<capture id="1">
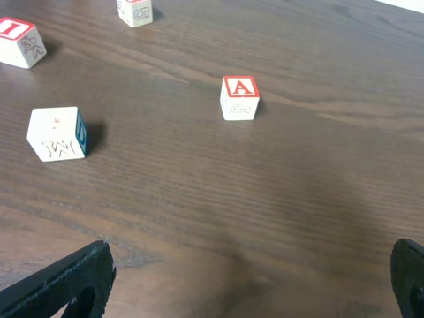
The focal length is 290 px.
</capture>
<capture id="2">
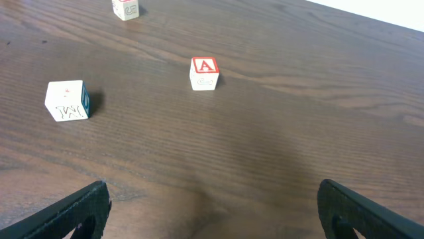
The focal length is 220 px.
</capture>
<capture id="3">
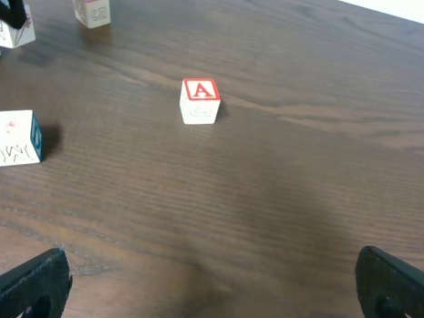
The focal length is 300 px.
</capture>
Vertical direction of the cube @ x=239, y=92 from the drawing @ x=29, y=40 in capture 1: down
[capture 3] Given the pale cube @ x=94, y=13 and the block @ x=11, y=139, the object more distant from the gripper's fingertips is the pale cube.
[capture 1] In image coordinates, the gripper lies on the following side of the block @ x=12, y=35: right.
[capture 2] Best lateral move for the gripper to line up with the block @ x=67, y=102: left.
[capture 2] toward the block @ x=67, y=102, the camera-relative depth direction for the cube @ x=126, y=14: closer
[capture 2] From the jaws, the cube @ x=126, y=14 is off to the left as seen in the photo.
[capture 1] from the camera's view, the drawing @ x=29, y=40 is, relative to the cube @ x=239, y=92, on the left.
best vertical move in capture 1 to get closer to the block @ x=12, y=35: up
